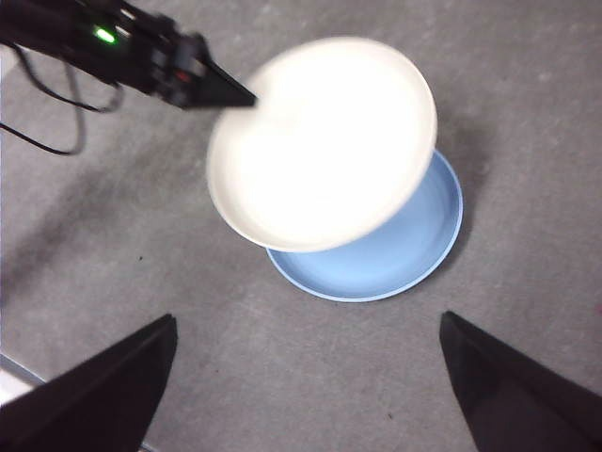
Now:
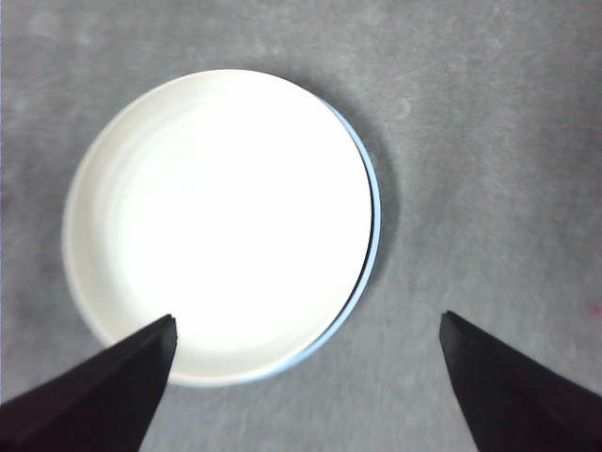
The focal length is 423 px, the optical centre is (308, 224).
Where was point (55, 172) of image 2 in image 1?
hidden
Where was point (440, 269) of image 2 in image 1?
[495, 269]
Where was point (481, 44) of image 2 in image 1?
[543, 139]
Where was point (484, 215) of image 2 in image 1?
[532, 240]
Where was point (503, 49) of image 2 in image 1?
[558, 144]
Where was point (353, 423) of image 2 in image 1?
[414, 357]
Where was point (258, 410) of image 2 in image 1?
[345, 337]
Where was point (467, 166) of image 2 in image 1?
[524, 208]
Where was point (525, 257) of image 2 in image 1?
[557, 271]
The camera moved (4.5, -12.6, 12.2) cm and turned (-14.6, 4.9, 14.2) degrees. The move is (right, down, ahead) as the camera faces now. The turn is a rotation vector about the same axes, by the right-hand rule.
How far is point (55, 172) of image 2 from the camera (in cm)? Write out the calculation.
Same point in image 1: hidden, so can't triangulate
Depth by eye: about 35.4 cm
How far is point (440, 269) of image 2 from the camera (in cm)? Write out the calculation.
Same point in image 1: (495, 269)
Lens distortion: small
Corrected for the turn = (495, 269) rotated by (14.6, -4.9, -14.2) degrees = (448, 119)
Shift in y = 119 - 269 = -150 px
Pixels from centre = 119 - 224 = -105 px
Depth = (focal length * move down - pixels from centre * move ahead) / shift = (423 * (-12.6) - (-105) * 12.2) / (-150) = (-5329.8 - (-1281)) / (-150) = -4048.8 / (-150) = 27.0 cm
